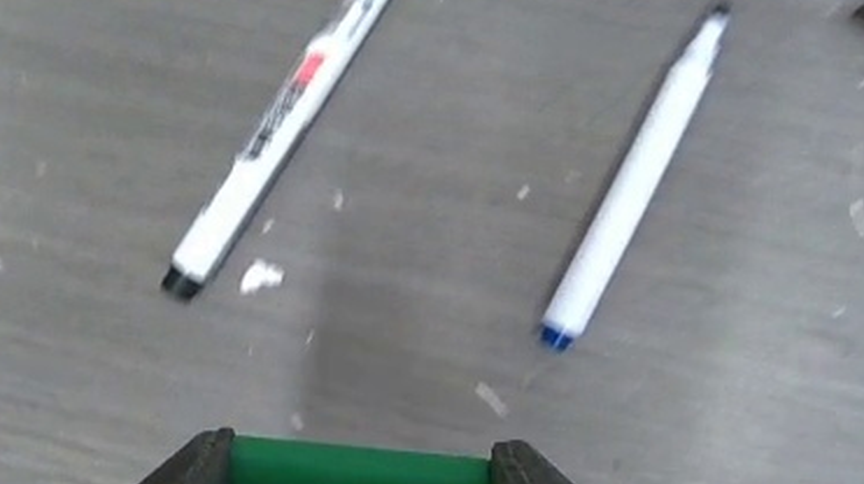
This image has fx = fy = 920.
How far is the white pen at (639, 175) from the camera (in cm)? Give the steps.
Physical size ~ 8.7 cm
Edge pixels: (551, 348), (726, 6)
Size in the image = sqrt((726 - 551)**2 + (348 - 6)**2) = 384 px
Distance = focal length * physical size / size in the image = 920 * 8.7 / 384 = 20.8 cm
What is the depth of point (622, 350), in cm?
22.0
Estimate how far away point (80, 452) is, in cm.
23.9
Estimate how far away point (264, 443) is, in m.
0.154
